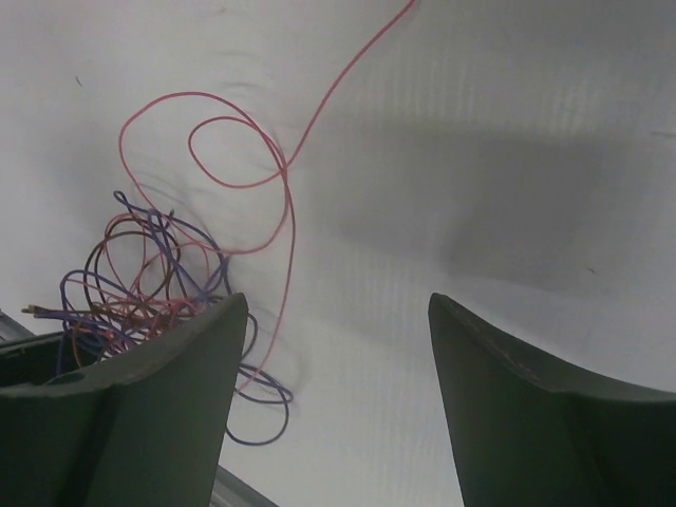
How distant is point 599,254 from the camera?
5.04 inches

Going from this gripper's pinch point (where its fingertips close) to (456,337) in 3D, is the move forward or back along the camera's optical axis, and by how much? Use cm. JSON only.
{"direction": "back", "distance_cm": 3.2}

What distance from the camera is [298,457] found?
0.245m

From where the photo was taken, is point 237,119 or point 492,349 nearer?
point 492,349

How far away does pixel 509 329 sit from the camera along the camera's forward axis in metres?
0.151

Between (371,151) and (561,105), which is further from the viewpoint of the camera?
(371,151)

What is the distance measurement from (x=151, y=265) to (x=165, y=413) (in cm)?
20.1

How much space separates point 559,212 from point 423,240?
0.048 meters

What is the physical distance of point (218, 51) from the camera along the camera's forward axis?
182 millimetres

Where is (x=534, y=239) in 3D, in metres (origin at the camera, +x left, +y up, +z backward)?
(-0.065, 0.005, -0.137)

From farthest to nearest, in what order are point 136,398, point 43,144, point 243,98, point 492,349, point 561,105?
1. point 43,144
2. point 243,98
3. point 561,105
4. point 492,349
5. point 136,398

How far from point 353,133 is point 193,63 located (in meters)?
0.091

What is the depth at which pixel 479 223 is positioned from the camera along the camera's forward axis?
0.476 ft

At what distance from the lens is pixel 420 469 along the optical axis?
196 millimetres

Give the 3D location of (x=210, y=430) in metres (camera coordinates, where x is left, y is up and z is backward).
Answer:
(0.035, -0.046, -0.108)

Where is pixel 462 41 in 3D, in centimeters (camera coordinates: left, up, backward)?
(-3.8, 6.8, -13.0)

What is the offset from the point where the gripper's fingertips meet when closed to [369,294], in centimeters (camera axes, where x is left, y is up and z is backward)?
(-1.4, 0.1, -3.0)

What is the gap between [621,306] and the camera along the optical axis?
0.424ft

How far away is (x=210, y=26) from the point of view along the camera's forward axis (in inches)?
7.11

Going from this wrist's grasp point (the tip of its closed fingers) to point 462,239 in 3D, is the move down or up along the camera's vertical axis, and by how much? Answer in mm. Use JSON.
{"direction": "up", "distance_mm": 24}

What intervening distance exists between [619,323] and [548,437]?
3.40 inches

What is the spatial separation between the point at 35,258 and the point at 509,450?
0.399 meters

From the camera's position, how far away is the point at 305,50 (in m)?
0.160

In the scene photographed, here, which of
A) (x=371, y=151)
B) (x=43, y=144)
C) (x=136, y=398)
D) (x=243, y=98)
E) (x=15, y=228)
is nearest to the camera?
(x=136, y=398)

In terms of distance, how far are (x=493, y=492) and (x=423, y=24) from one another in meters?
0.136

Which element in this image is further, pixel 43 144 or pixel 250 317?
pixel 43 144

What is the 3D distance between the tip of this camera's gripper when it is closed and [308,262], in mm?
47
